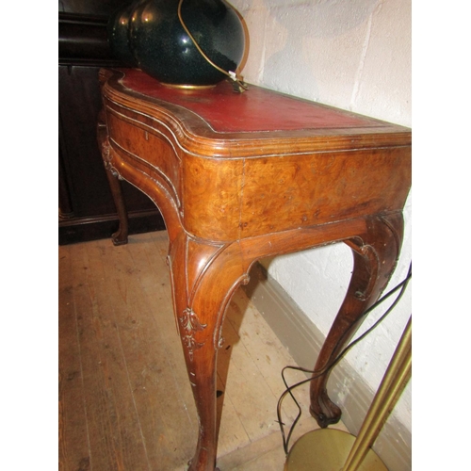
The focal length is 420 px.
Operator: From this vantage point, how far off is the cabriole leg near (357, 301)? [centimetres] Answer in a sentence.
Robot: The cabriole leg near (357, 301) lies at roughly 109.8 centimetres from the camera.
